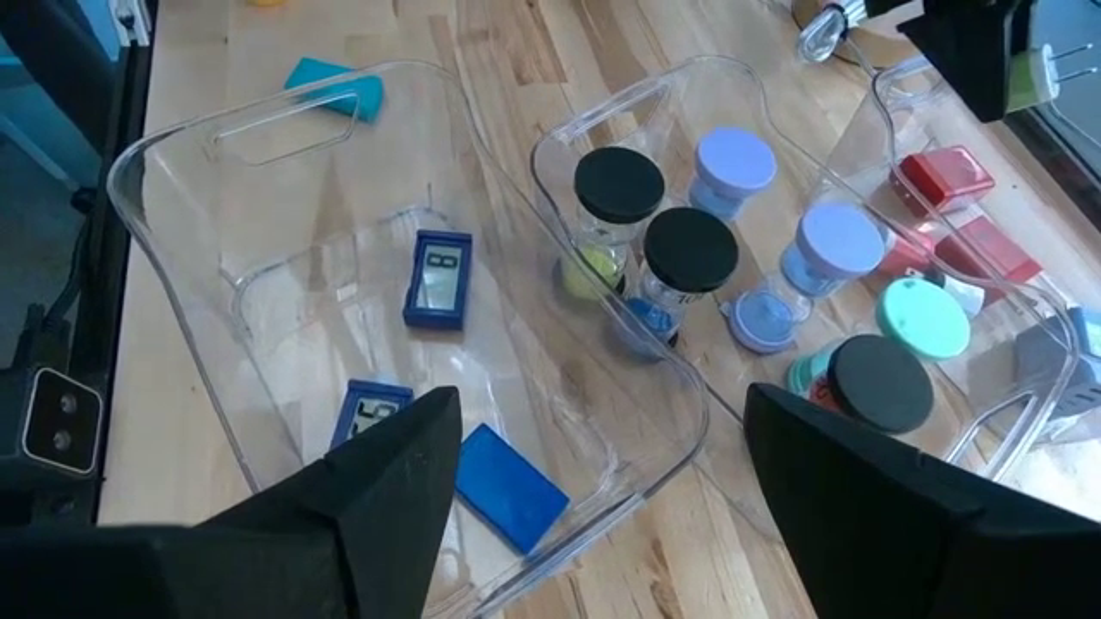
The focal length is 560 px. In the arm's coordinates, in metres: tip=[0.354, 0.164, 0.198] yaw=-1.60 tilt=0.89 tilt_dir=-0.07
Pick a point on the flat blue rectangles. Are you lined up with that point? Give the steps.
Flat blue rectangles: pixel (437, 281)
Going straight down, the gripper lands at: (557, 548)
Offset right in the picture: about -0.075 m
Offset up in the picture: about 0.149 m
Picture right, in the arm's axes = (cos(yaw), sin(yaw)) = (cos(-1.60), sin(-1.60)) = (-0.029, -1.000)
Picture up, in the arm's axes = (-sin(yaw), cos(yaw)) = (1.000, -0.029)
Move = offset right * picture right + offset up * picture up = -0.075 * (-0.029, -1.000) + 0.149 * (1.000, -0.029) = (0.151, 0.071) m
Target = tip + move = (0.354, 0.164) + (0.151, 0.071) = (0.505, 0.235) m
Distance to move = sqrt(0.151^2 + 0.071^2) = 0.167 m
Lined up (within 0.02 m)? 0.167 >= 0.02, so no
